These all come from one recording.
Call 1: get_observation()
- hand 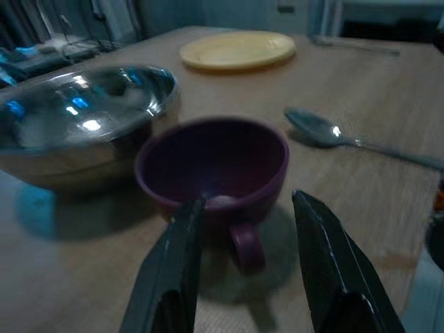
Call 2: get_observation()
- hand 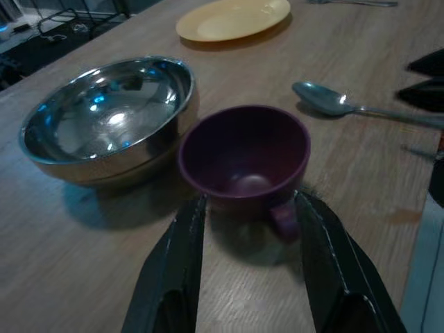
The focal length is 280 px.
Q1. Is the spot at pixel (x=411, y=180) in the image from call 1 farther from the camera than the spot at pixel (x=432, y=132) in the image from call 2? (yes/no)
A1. No.

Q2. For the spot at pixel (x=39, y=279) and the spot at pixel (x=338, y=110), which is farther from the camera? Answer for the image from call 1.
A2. The spot at pixel (x=338, y=110).

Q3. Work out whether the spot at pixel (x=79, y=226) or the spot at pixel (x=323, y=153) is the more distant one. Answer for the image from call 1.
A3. The spot at pixel (x=323, y=153).

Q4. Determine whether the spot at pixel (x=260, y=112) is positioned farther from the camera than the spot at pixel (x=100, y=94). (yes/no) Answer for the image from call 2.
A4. No.

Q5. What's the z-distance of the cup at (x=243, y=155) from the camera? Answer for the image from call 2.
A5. About 27.4 cm.

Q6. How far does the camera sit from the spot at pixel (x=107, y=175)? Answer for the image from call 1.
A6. About 21.7 cm.

